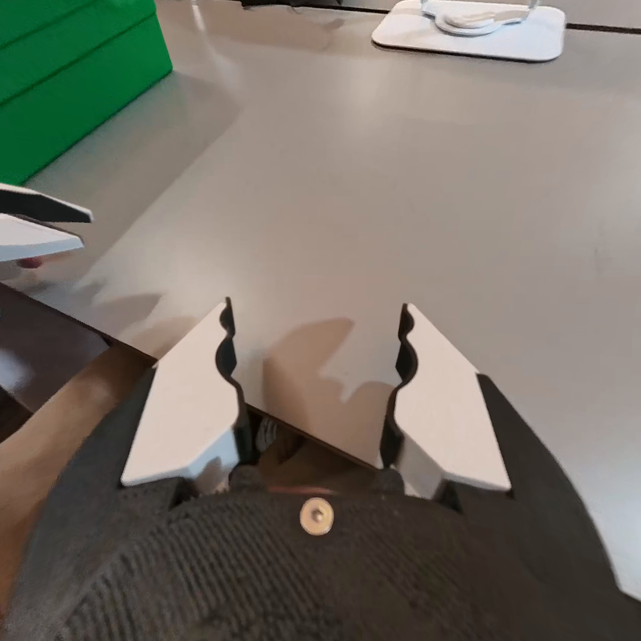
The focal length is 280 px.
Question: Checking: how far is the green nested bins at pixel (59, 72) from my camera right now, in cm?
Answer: 25.9

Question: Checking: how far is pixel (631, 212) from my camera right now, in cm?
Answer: 21.0

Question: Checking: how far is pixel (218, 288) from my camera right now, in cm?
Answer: 19.5

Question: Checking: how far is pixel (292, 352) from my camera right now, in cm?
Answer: 16.9

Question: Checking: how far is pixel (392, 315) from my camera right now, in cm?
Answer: 17.8

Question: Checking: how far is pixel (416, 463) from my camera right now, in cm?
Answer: 6.8

